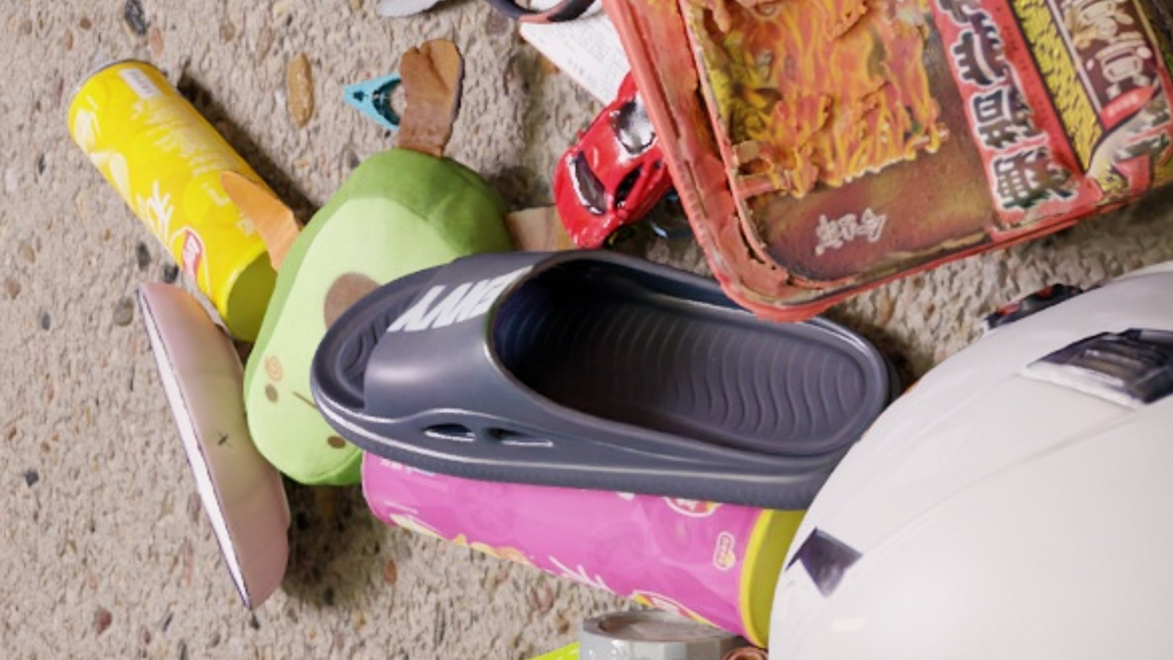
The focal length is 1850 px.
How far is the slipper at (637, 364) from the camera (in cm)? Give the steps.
Edge pixels: (318, 345), (893, 398)
Actual size across the view ≈ 24.1 cm
Apparent size = √((893 - 318)² + (398 - 345)²) = 577 px
Distance = focal length · actual size / apparent size = 1850 · 24.1 / 577 = 77.3 cm
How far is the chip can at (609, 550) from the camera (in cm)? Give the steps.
Edge pixels: (362, 493), (789, 550)
Actual size across the view ≈ 18.9 cm
Apparent size = √((789 - 362)² + (550 - 493)²) = 431 px
Distance = focal length · actual size / apparent size = 1850 · 18.9 / 431 = 81.1 cm
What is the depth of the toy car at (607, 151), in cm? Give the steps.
Edge pixels: (628, 74), (579, 247)
Actual size across the view ≈ 7.9 cm
Apparent size = √((628 - 579)² + (247 - 74)²) = 180 px
Distance = focal length · actual size / apparent size = 1850 · 7.9 / 180 = 81.2 cm
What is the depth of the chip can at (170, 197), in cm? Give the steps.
Edge pixels: (83, 79), (270, 296)
Actual size across the view ≈ 16.7 cm
Apparent size = √((270 - 83)² + (296 - 79)²) = 286 px
Distance = focal length · actual size / apparent size = 1850 · 16.7 / 286 = 108.0 cm
